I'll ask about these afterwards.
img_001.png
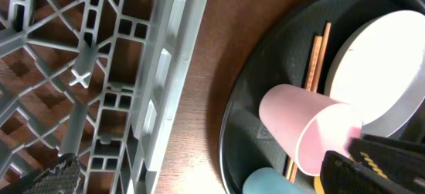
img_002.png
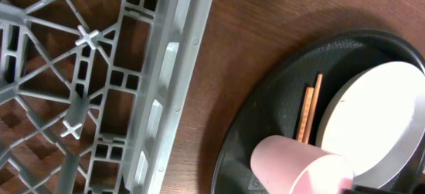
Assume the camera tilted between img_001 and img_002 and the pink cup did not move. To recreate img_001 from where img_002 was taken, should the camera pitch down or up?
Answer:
Down.
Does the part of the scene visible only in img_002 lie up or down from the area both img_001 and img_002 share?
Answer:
Up.
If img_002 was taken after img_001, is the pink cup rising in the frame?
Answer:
No.
